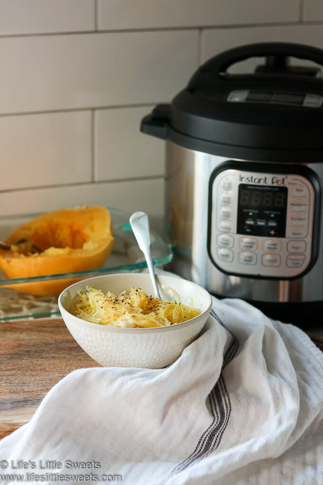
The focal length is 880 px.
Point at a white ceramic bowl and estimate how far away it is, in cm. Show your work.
Position in the image: (135, 339)
Endpoints: (67, 326), (206, 319)
Size in pixels = √((206 - 67)² + (326 - 319)²) = 139 px
Actual size ≈ 14.0 cm
Depth = focal length · actual size / size in pixels = 880 · 14.0 / 139 = 88.6 cm
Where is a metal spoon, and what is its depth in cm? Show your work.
Position in the image: (144, 243)
Endpoints: (137, 212), (160, 299)
Size in pixels = √((160 - 137)² + (299 - 212)²) = 90 px
Actual size ≈ 10.0 cm
Depth = focal length · actual size / size in pixels = 880 · 10.0 / 90 = 97.8 cm
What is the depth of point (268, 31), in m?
1.275
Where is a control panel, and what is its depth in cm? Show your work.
Position in the image: (261, 222)
Endpoints: (224, 164), (297, 275)
Size in pixels = √((297 - 224)² + (275 - 164)²) = 133 px
Actual size ≈ 15.5 cm
Depth = focal length · actual size / size in pixels = 880 · 15.5 / 133 = 102.6 cm
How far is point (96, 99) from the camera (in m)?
1.221
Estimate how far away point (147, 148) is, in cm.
128.0
